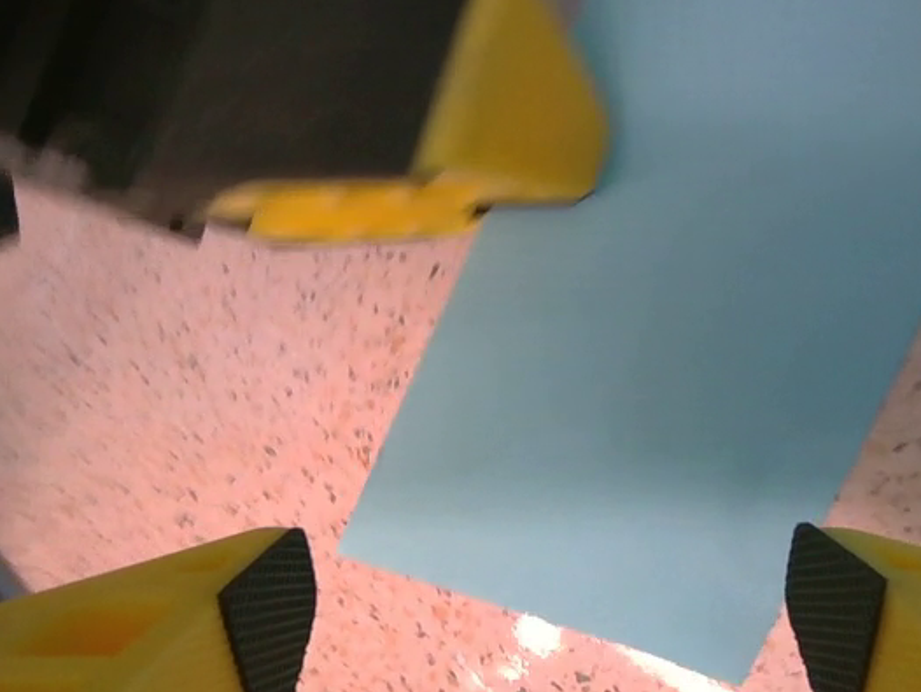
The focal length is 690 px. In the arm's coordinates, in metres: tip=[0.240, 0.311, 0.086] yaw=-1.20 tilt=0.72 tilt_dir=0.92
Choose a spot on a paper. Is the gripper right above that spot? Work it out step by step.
Paper: pixel (732, 268)
Spot straight below the gripper: (687, 494)
Gap right in the image ≈ 0.013 m
Gap up in the image ≈ 0.053 m
Image right, in the arm's axes = (cos(yaw), sin(yaw)) = (cos(-1.20), sin(-1.20)) = (0.362, -0.932)
Image up, in the arm's axes = (-sin(yaw), cos(yaw)) = (0.932, 0.362)
Move = gap right · image right + gap up · image up = 0.013 · (0.362, -0.932) + 0.053 · (0.932, 0.362) = (0.054, 0.007) m
Goal = tip + move = (0.240, 0.311) + (0.054, 0.007) = (0.294, 0.318) m
Distance to move = √(0.054² + 0.007²) = 0.054 m
Lined up (within 0.02 m)? 0.054 ≥ 0.02, so no
